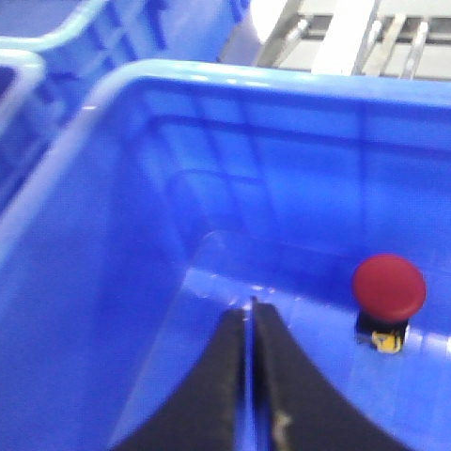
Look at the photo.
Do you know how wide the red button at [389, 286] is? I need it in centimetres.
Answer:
3.8 cm
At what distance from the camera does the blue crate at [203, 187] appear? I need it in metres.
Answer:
0.341 m
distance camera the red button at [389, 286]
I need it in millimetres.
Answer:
257 mm
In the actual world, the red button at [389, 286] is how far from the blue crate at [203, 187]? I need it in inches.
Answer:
6.0 in
